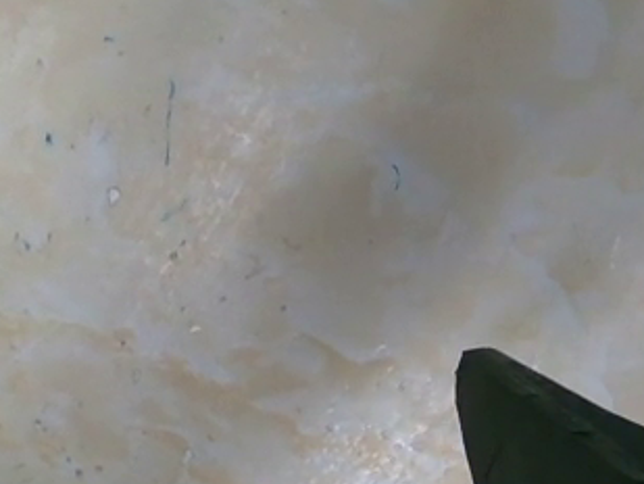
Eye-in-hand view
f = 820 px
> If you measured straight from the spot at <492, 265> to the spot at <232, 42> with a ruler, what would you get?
approx 9.3 cm
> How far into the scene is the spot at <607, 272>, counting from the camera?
The spot at <607, 272> sits about 21.8 cm away.
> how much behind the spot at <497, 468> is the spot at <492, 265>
9.2 cm, approximately.
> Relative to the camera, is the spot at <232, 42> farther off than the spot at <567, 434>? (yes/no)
yes
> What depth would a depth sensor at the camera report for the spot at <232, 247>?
The depth is 23.5 cm.
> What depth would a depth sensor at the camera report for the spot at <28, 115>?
23.8 cm or so.
